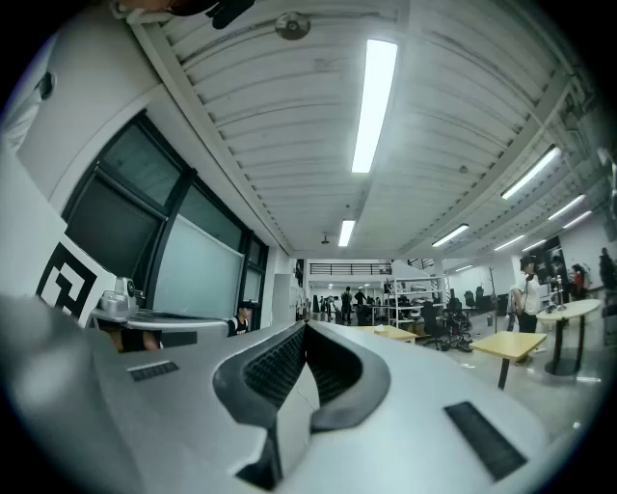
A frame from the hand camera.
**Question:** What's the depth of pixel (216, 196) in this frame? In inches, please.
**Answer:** 75.5 inches

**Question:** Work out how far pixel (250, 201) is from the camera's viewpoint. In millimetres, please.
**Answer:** 2170 millimetres

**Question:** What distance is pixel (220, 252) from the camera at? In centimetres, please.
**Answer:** 214.6 centimetres

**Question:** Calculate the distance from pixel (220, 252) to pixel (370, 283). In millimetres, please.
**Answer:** 6086 millimetres

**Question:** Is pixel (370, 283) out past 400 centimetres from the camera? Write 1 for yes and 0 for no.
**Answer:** 1

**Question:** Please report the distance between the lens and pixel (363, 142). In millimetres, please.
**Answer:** 1040 millimetres

